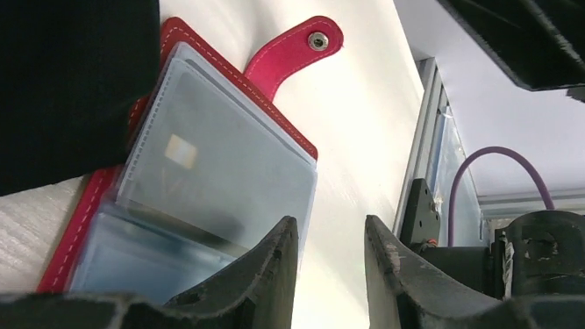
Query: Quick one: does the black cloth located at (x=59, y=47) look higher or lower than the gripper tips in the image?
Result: Higher
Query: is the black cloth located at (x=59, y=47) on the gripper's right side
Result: No
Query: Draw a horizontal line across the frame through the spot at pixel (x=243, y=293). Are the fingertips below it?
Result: No
